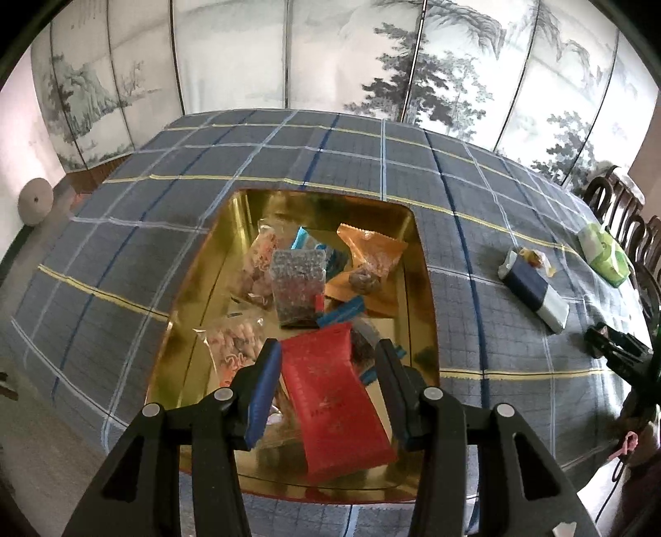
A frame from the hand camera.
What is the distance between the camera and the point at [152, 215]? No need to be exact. I'd estimate 27 cm.
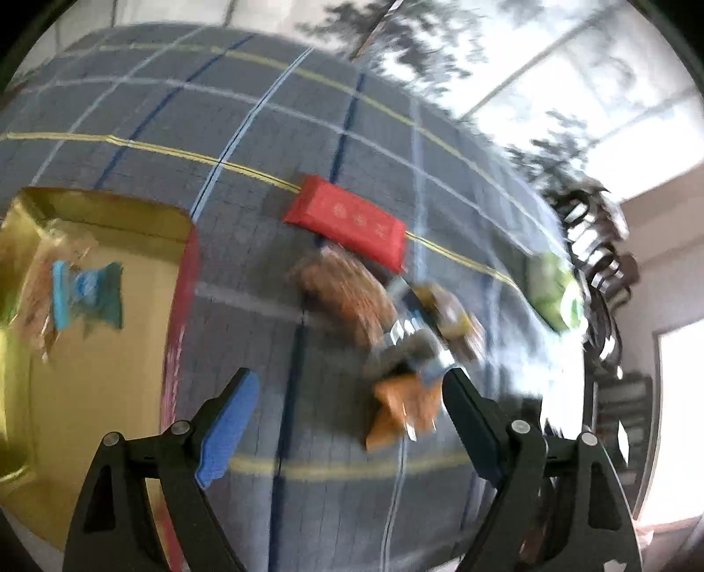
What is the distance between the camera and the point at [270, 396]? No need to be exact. I'd estimate 17 cm.
